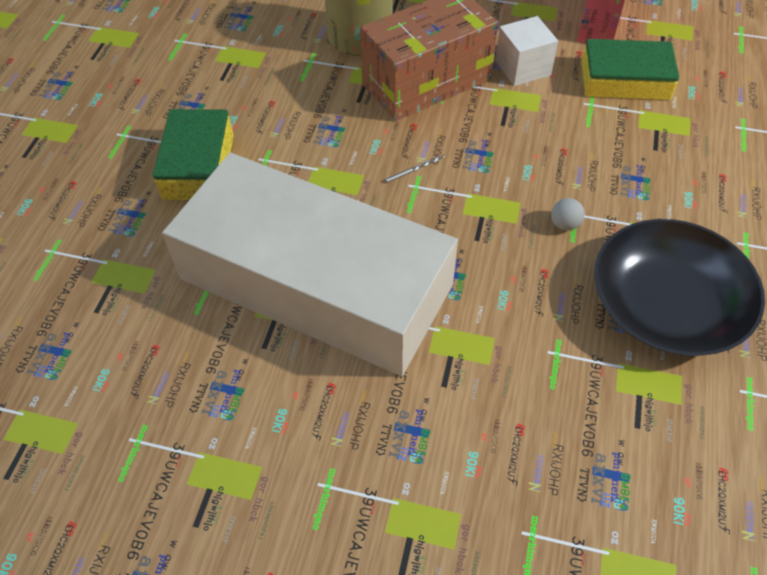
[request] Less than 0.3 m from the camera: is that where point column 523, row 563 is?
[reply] No
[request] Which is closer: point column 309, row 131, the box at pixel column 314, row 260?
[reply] box at pixel column 314, row 260
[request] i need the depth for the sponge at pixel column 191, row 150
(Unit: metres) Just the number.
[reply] 0.733
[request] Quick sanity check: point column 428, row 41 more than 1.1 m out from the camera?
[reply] No
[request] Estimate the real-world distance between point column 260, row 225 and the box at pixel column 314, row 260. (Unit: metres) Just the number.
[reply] 0.059
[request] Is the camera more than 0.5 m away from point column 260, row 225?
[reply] Yes
